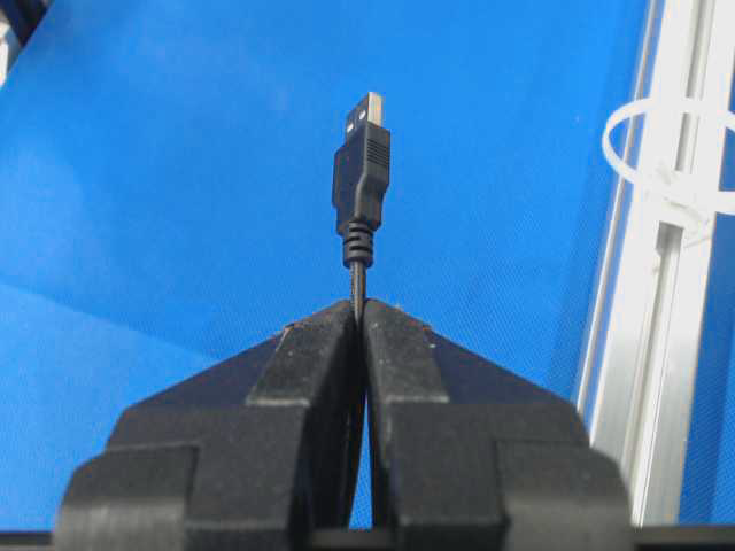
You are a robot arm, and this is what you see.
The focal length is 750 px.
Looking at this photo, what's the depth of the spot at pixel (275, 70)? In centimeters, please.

30.8 centimeters

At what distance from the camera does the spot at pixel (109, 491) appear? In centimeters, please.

8.0 centimeters

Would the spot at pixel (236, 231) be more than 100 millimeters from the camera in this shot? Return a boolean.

True

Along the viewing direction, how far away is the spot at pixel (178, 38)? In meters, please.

0.313 meters

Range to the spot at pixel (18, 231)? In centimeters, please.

27.2 centimeters

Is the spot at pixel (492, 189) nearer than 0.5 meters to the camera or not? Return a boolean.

True

